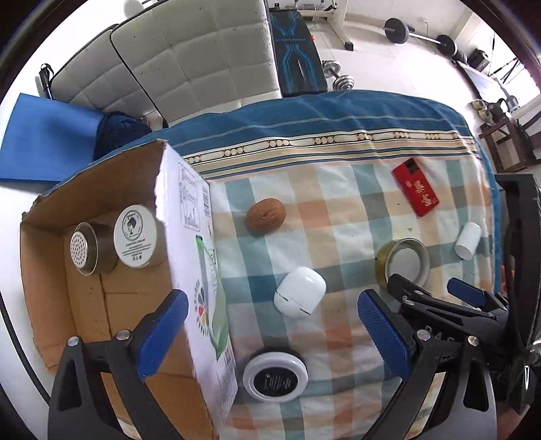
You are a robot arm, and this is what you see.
whats closer to the camera the cardboard box seen at (189, 257) or the walnut seen at (266, 216)
Answer in a sentence. Answer: The cardboard box sits closer.
How long would a straight line from the round black-and-white tin seen at (276, 379) to the white earbud case seen at (299, 296) be? Answer in a sentence. Answer: That's roughly 10.2 cm.
Distance from camera: which is greater, the round black-and-white tin seen at (276, 379) or the point at (156, 88)? Answer in a sentence. Answer: It would be the point at (156, 88).
